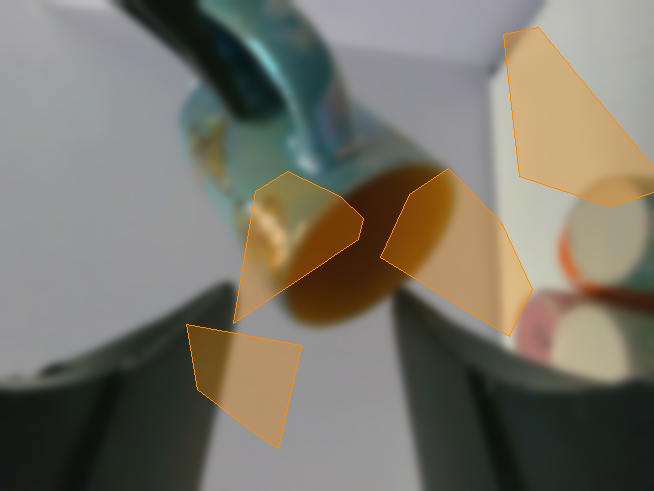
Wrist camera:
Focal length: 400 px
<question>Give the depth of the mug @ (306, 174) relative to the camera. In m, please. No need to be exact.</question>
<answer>Approximately 0.13 meters.</answer>
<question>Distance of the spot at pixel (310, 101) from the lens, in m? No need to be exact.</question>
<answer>Approximately 0.12 meters.</answer>
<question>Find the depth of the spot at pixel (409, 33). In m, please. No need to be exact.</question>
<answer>Approximately 0.78 meters.</answer>
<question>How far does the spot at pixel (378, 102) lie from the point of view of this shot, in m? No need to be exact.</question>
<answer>Approximately 0.79 meters.</answer>
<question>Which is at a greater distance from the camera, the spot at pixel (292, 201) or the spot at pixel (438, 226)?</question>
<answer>The spot at pixel (438, 226).</answer>
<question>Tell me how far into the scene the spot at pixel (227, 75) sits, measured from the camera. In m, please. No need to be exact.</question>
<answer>Approximately 0.14 meters.</answer>
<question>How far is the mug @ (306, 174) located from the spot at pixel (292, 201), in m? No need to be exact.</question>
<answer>Approximately 0.01 meters.</answer>
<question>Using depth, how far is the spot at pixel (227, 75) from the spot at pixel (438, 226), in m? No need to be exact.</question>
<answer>Approximately 0.11 meters.</answer>
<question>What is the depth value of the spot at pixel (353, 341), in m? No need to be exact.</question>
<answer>Approximately 0.65 meters.</answer>
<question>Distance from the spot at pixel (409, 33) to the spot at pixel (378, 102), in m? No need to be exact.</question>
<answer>Approximately 0.15 meters.</answer>
